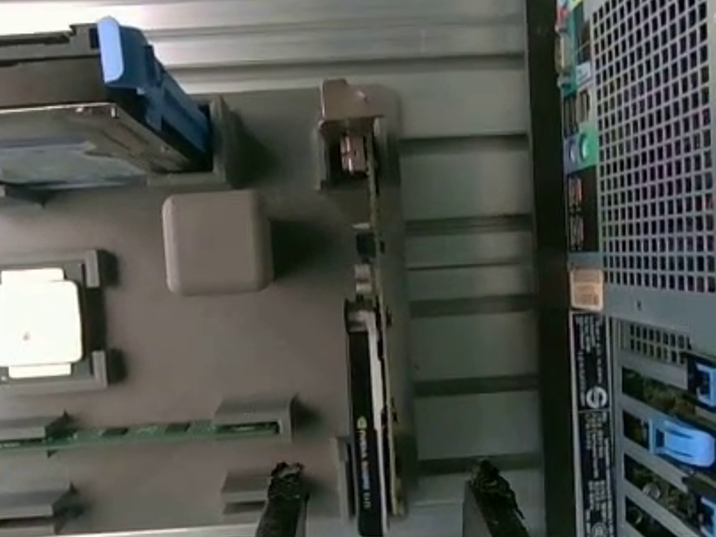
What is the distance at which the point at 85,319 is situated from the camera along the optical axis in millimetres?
318

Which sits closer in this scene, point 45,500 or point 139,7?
point 45,500

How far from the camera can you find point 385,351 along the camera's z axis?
0.263 meters

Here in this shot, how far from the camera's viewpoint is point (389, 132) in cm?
33.8

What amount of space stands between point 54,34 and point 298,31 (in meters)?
0.172

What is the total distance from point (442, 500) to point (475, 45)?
22.5cm

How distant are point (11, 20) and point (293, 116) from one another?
0.473 feet

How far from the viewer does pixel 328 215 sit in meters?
0.337

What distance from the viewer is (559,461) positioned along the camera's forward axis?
334mm

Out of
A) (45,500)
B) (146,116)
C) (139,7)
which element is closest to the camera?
(146,116)

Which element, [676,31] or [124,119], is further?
[676,31]

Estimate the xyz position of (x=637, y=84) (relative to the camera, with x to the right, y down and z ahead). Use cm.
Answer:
(10.0, -6.6, 25.0)

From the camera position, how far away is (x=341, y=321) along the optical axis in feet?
1.108

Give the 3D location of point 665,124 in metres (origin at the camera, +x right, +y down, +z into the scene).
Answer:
(0.101, -0.047, 0.231)

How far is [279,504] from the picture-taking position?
0.132m

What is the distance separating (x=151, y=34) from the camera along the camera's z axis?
1.110 ft

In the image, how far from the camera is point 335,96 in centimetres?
21.4

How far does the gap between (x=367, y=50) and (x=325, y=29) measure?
0.075ft

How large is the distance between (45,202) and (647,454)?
29.5 cm

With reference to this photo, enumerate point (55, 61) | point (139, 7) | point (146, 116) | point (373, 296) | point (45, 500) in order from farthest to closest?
point (139, 7)
point (45, 500)
point (373, 296)
point (146, 116)
point (55, 61)

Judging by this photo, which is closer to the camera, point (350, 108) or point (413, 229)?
point (350, 108)

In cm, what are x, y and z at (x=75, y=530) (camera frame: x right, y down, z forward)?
(-13.7, 12.7, 33.2)

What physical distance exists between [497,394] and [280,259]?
12.6 centimetres
